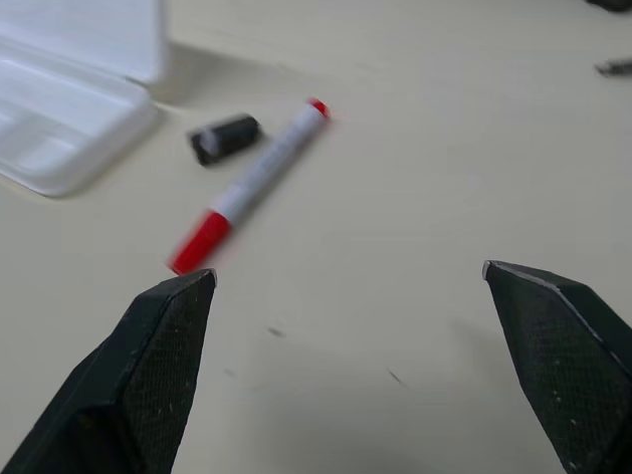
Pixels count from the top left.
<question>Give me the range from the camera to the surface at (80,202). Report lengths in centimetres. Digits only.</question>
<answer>21.2</answer>
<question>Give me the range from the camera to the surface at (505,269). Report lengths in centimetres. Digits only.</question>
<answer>9.4</answer>
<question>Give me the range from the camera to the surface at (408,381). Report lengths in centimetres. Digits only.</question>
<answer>11.3</answer>
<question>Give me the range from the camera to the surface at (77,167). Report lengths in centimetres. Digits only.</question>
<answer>22.4</answer>
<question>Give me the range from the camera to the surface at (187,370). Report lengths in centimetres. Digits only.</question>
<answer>8.0</answer>
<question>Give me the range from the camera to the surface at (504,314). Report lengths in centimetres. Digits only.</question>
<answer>9.4</answer>
